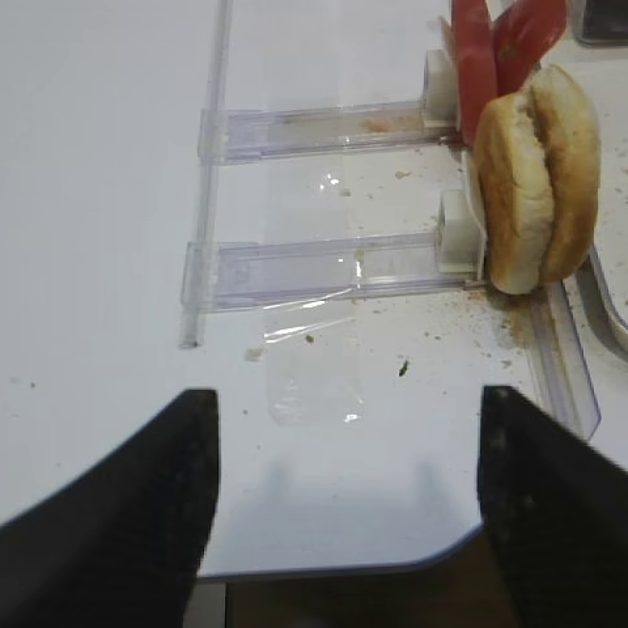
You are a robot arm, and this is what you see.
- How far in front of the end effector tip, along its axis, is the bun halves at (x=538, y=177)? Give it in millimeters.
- 144mm
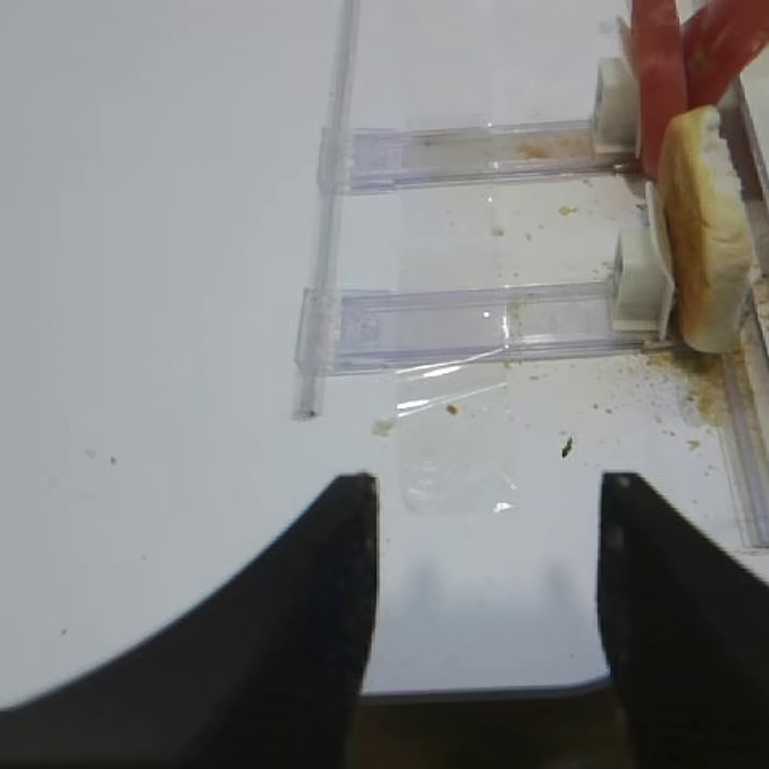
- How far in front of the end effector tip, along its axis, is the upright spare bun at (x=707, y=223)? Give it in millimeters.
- 147mm
